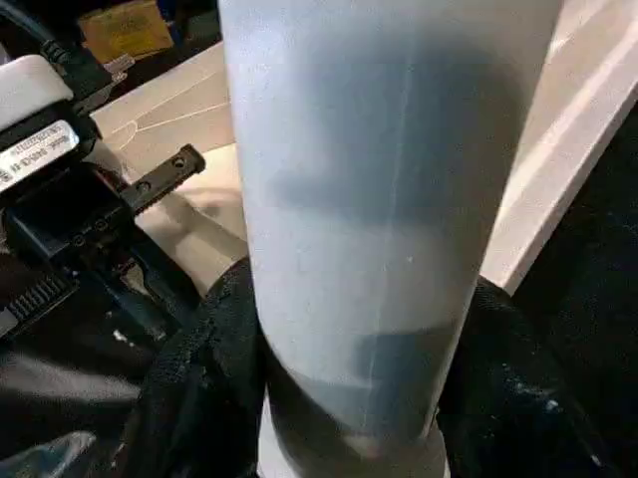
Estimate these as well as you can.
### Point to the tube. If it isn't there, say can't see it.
column 378, row 199

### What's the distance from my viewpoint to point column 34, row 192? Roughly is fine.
176 mm

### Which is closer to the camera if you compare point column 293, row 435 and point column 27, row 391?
point column 293, row 435

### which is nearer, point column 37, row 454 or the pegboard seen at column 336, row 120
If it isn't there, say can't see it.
can't see it

